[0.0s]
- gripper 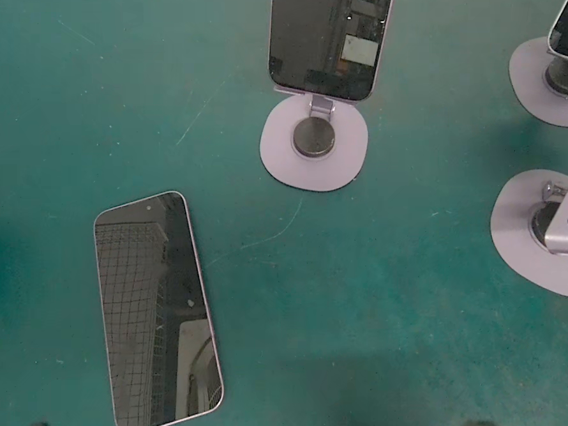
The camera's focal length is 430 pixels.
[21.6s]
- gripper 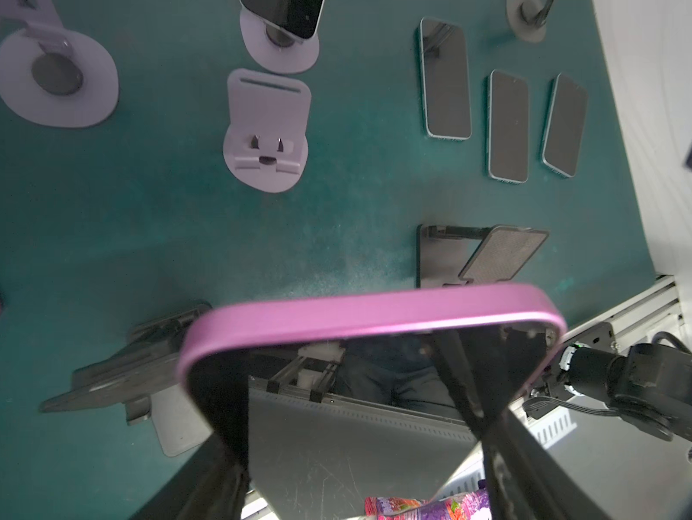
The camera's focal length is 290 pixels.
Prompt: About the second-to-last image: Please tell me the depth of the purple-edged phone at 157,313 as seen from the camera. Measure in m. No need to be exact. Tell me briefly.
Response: The camera sees the purple-edged phone at 157,313 at a depth of 0.29 meters.

